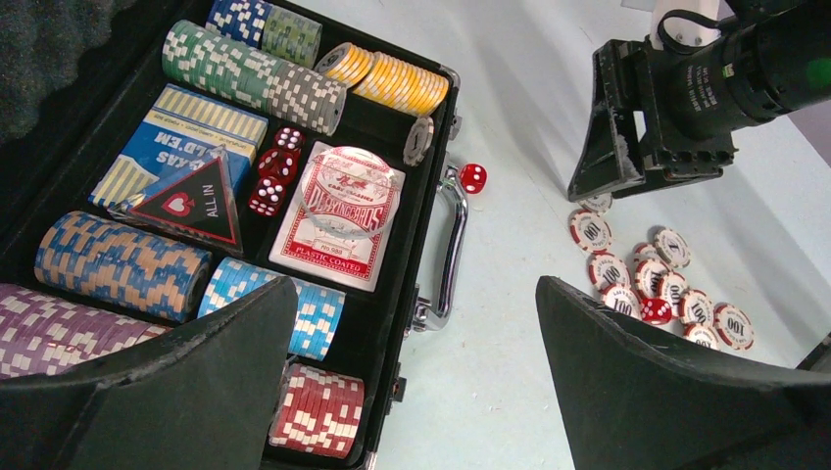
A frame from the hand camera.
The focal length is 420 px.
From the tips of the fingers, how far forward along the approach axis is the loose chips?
4.4 inches
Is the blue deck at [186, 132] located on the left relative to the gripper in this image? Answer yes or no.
yes
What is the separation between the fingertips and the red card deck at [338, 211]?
5.0 inches
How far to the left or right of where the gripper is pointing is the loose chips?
right by 7.4 inches
